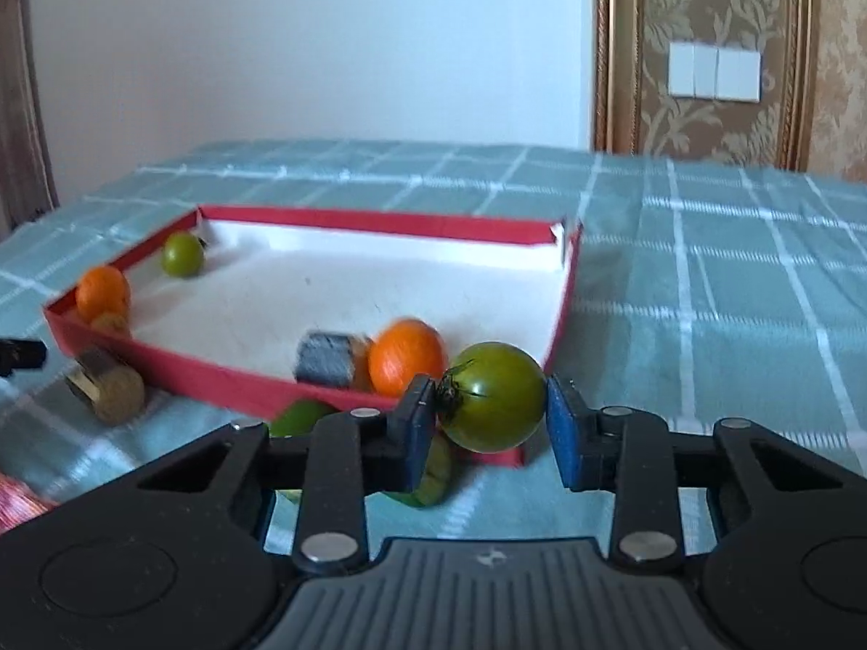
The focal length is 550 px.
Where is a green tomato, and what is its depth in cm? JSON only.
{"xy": [496, 399], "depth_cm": 12.8}
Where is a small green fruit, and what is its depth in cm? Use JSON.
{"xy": [184, 255], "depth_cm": 35.7}
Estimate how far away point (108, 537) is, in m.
0.048
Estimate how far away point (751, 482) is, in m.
0.067
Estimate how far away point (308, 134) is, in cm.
95.4
